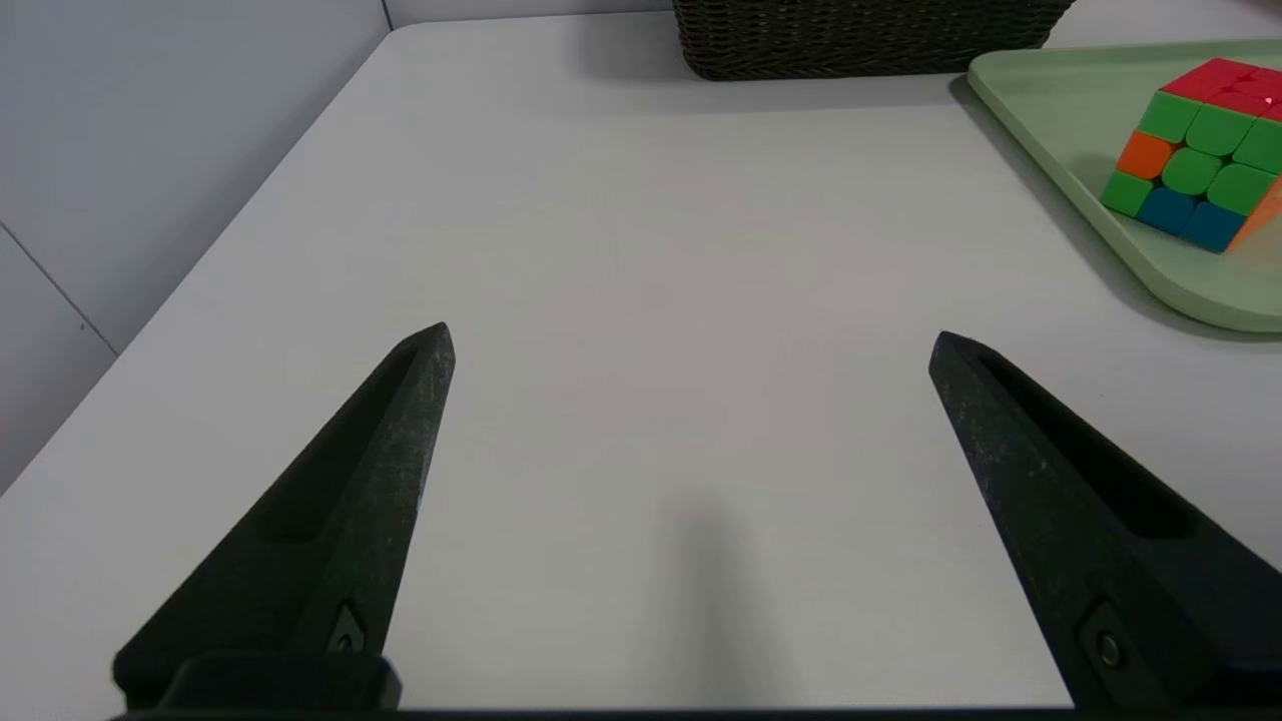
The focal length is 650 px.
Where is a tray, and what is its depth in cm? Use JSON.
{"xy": [1066, 96], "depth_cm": 39.1}
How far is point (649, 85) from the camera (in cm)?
44.0
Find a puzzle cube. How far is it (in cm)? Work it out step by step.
Position in the image: (1195, 186)
Opposite edges: (1178, 235), (1249, 64)
Span in pixels = sqrt((1249 - 1178)^2 + (235 - 64)^2) = 185 px
Real span: about 7.5 cm
Depth = focal length * real span / span in pixels = 650 * 7.5 / 185 = 26.4 cm
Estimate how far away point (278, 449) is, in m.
0.228
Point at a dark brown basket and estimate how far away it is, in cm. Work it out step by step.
Position in the image: (749, 38)
Opposite edges: (681, 40), (1044, 40)
Span in pixels = 1044 - 681 = 363 px
Real span: about 23.3 cm
Depth = focal length * real span / span in pixels = 650 * 23.3 / 363 = 41.7 cm
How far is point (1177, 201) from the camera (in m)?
0.279
